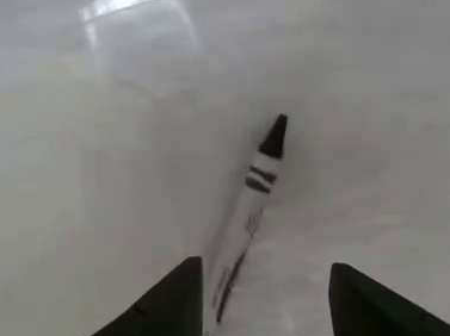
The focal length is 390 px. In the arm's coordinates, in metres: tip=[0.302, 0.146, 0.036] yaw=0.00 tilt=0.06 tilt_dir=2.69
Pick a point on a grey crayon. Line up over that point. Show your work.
Grey crayon: at (246, 224)
Going straight down, the gripper lands at: (266, 248)
Gap right in the image ≈ -0.007 m
Gap up in the image ≈ 0.008 m
Image right, in the arm's axes = (cos(yaw), sin(yaw)) = (cos(0.00), sin(0.00)) = (1.000, 0.000)
Image up, in the arm's axes = (-sin(yaw), cos(yaw)) = (0.000, 1.000)
Move = gap right · image right + gap up · image up = -0.007 · (1.000, 0.000) + 0.008 · (0.000, 1.000) = (-0.007, 0.008) m
New position = tip + move = (0.302, 0.146) + (-0.007, 0.008) = (0.295, 0.154) m
Distance to move = √((-0.007)² + 0.008²) = 0.011 m
Lined up before the move (within 0.02 m)? 0.011 < 0.02, so yes
